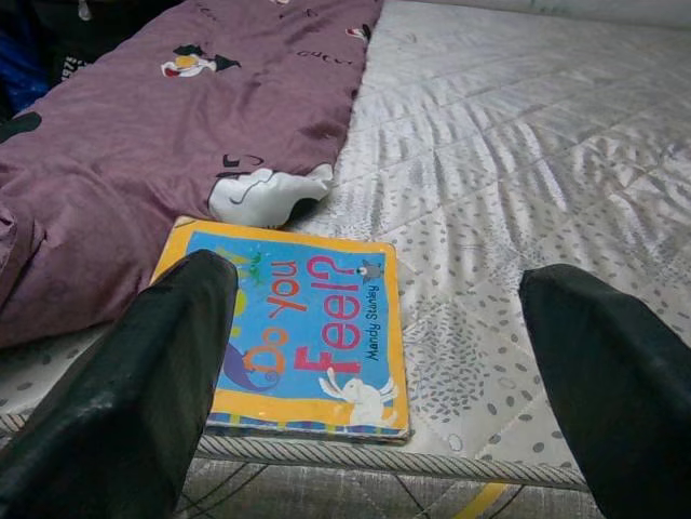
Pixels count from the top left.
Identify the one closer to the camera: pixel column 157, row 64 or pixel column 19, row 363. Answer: Pixel column 19, row 363
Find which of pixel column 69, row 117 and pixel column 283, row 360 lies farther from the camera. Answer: Pixel column 69, row 117
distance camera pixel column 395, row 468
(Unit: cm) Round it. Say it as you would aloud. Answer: Twenty-five centimetres
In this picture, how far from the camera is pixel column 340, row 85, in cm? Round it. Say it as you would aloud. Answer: Sixty-five centimetres
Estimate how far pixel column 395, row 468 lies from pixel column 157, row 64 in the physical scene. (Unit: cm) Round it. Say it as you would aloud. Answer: Sixty-eight centimetres
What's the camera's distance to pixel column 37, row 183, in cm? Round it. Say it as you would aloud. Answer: Thirty-two centimetres
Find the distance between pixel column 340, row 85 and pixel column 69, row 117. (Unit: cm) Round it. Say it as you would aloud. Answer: Thirty-six centimetres
